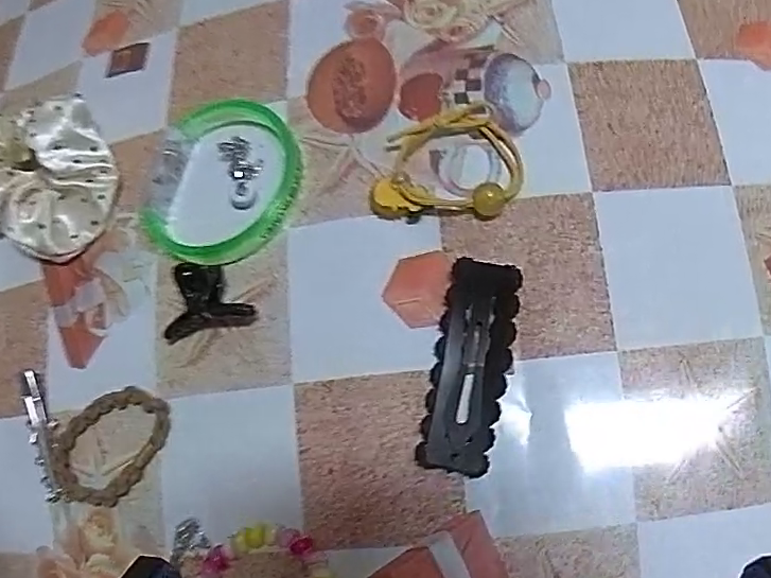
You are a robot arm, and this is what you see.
- The black scalloped hair clip at [477, 327]: how wide, in centimeters? Reply in plain English.
- About 2.7 cm across.
- What is the longest dimension of the black scalloped hair clip at [477, 327], in centimeters? Reply in plain English.
- 7.9 cm.
- Depth reading at the black scalloped hair clip at [477, 327], in centimeters? Reply in plain English.
- 24.5 cm or so.
